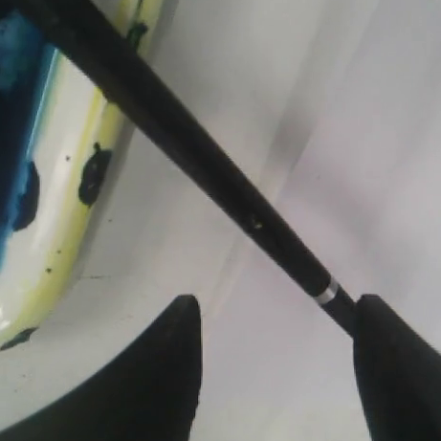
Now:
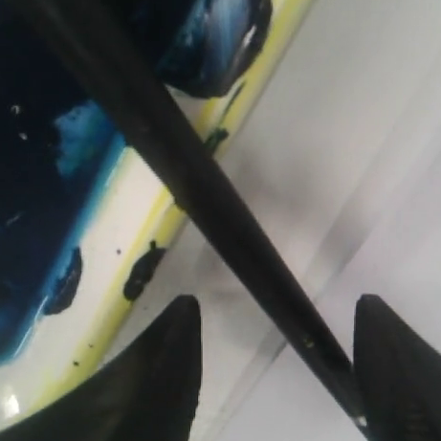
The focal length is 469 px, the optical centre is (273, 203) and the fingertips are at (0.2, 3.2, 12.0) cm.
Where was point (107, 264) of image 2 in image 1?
[59, 172]
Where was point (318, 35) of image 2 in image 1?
out of view
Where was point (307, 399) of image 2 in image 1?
[286, 300]
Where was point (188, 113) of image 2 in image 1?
[107, 11]
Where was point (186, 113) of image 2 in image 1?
[106, 13]
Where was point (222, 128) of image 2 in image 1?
[140, 21]
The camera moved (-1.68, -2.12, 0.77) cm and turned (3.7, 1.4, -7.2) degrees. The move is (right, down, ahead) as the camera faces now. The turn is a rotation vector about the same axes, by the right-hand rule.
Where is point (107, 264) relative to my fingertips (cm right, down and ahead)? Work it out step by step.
Same point in image 1: (59, 172)
Lens distortion: small
Corrected for the turn = (59, 172) rotated by (-3.7, -1.4, 7.2) degrees = (50, 175)
Parallax in y = 175 − 264 = -89 px
Pixels from centre = 175 − 203 = -28 px
Depth = (focal length × move down − pixels from centre × move ahead) ÷ parallax = (469 × (-2.12) − (-28) × 0.77) ÷ (-89) = (-994.28 − (-21.56)) ÷ (-89) = -972.72 ÷ (-89) = 10.9 cm
Right of the camera = (x − centre x) × depth ÷ focal length = (107 − 273) × 10.9 ÷ 469 = -3.9 cm
Down from the camera = (y − centre y) × depth ÷ focal length = (264 − 203) × 10.9 ÷ 469 = 1.4 cm
From the fingertips = (right, down, depth) − fingertips = (-3.9, 1.4, 10.9) − (0.2, 3.2, 12.0) = (-4.1, -1.8, -1.1) cm
Between the fingers? no
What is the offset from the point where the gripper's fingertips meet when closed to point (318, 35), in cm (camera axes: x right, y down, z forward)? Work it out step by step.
Same point in image 1: out of view, so can't triangulate
Depth by eye ≈ 11.0 cm
Right of the camera = (x − centre x) × depth ÷ focal length = (318 − 273) × 11.0 ÷ 469 = 1.1 cm
Down from the camera = (y − centre y) × depth ÷ focal length = (35 − 203) × 11.0 ÷ 469 = -3.9 cm
From the fingertips = (right, down, depth) − fingertips = (1.1, -3.9, 11.0) − (0.2, 3.2, 12.0) = (0.9, -7.1, -1.0) cm
Between the fingers? no
